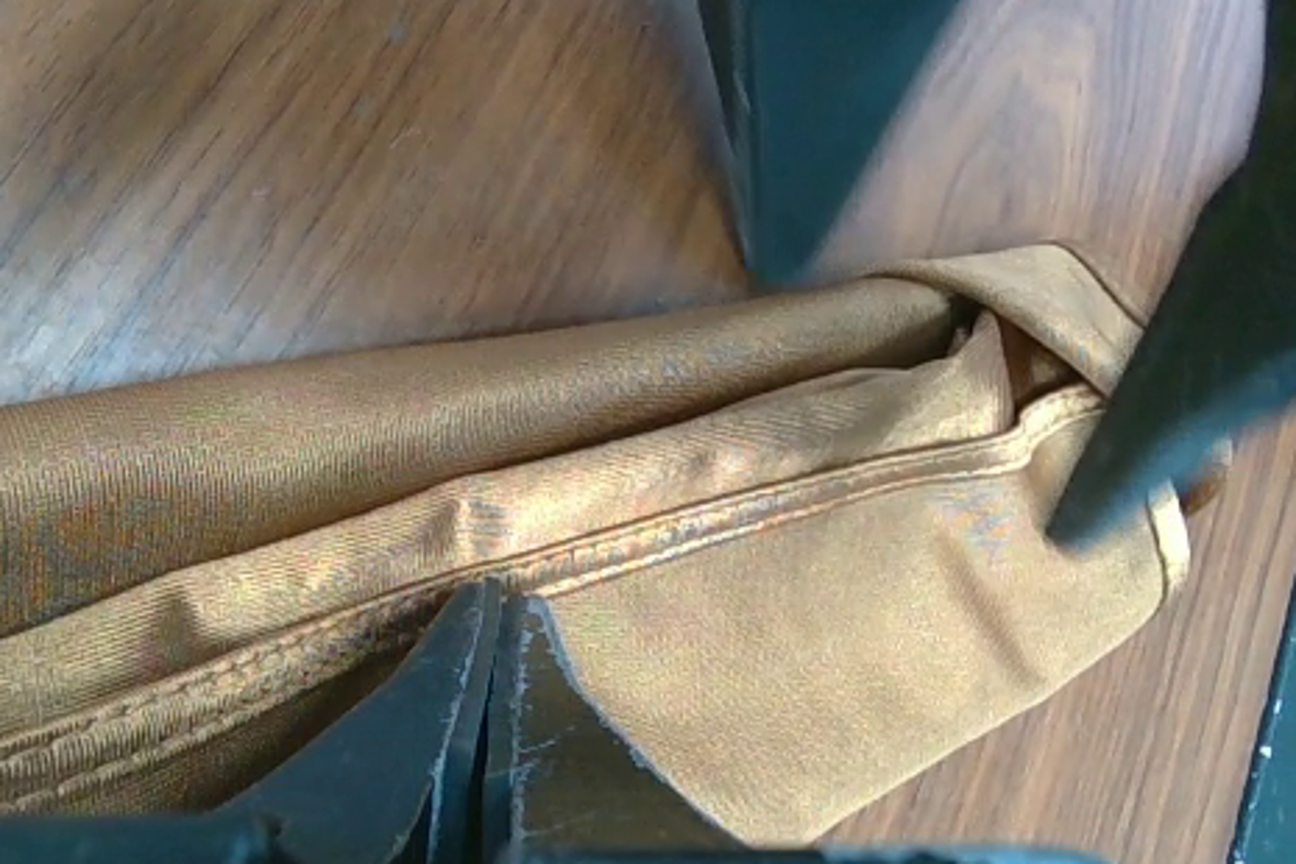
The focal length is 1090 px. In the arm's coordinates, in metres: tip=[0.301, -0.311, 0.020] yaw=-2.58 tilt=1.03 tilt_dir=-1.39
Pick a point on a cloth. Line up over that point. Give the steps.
Cloth: pixel (107, 600)
Where the gripper would land: (467, 609)
Error right in the picture ≈ -0.050 m
Error up in the picture ≈ 0.003 m
Picture right, in the arm's axes = (cos(yaw), sin(yaw)) = (cos(-2.58), sin(-2.58)) = (-0.846, -0.533)
Picture up, in the arm's axes = (-sin(yaw), cos(yaw)) = (0.533, -0.846)
Move = error right * picture right + error up * picture up = -0.050 * (-0.846, -0.533) + 0.003 * (0.533, -0.846) = (0.044, 0.024) m
Goal = tip + move = (0.301, -0.311) + (0.044, 0.024) = (0.345, -0.287) m
Distance to move = sqrt(0.044^2 + 0.024^2) = 0.050 m
Lined up to begin with (within 0.02 m)? 0.050 >= 0.02, so no
